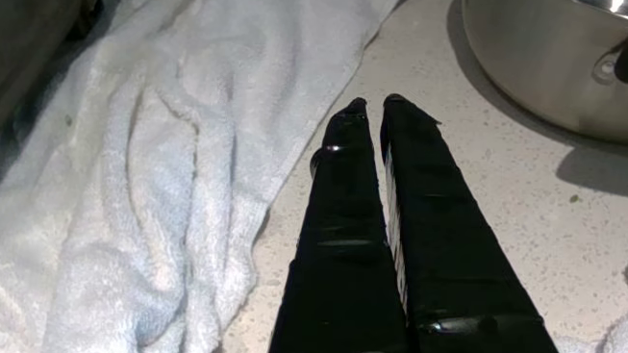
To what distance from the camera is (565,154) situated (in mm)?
424

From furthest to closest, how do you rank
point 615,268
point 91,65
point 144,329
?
point 91,65 → point 615,268 → point 144,329

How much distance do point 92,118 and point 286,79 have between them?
13.9cm

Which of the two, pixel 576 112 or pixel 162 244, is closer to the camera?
pixel 162 244

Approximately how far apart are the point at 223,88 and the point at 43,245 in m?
0.149

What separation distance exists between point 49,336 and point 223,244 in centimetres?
10.1

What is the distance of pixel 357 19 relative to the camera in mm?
514

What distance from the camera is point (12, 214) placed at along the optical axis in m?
0.375

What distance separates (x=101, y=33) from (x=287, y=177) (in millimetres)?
204

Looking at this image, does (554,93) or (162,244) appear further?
(554,93)

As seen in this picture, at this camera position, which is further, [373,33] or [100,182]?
[373,33]

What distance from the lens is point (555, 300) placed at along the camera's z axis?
1.147ft

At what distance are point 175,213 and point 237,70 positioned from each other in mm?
136

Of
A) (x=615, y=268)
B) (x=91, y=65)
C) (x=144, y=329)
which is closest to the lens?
(x=144, y=329)

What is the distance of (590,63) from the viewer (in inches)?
14.70

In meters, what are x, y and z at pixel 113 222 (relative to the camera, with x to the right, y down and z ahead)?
(-0.109, 0.025, 0.340)

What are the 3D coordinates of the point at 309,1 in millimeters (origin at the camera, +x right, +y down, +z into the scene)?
(-4, -149, 519)

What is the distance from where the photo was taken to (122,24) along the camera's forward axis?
1.603ft

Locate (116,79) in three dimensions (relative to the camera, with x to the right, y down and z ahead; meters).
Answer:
(-0.143, -0.070, 0.448)

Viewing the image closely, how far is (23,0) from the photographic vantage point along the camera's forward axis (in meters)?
0.387

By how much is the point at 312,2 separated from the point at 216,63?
12.5 cm

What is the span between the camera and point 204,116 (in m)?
0.390

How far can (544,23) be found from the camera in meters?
0.375
